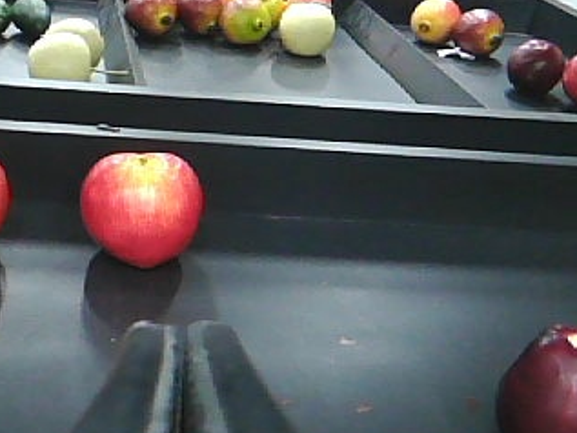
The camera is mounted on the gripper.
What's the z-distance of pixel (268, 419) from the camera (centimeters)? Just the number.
9

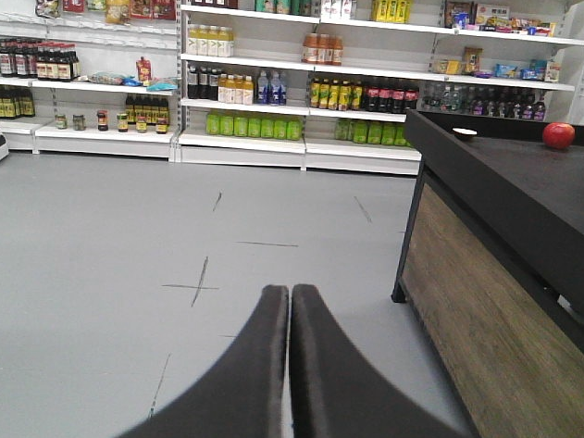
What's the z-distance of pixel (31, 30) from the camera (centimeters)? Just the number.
324

